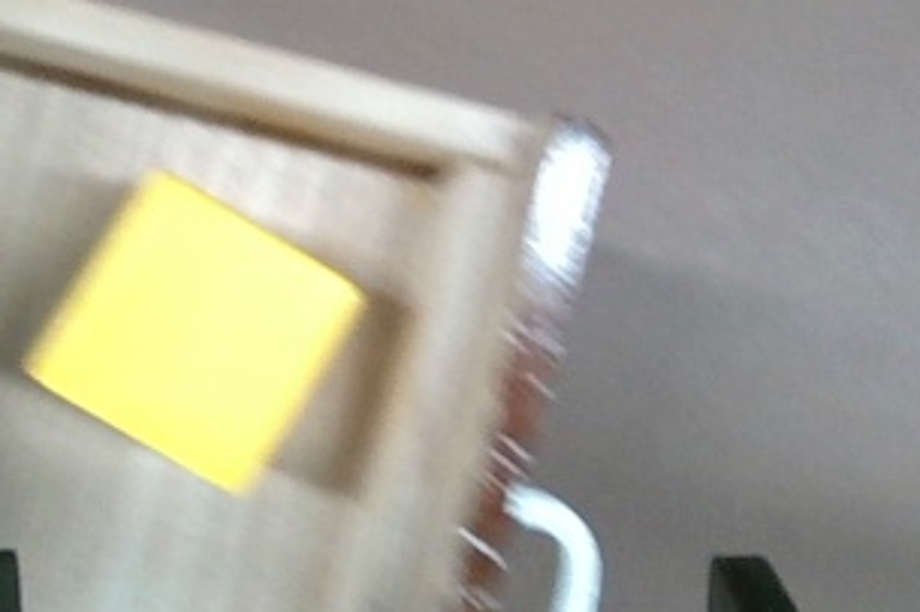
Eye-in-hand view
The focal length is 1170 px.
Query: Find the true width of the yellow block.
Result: approximately 5.2cm
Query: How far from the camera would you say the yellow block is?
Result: approximately 23.6cm
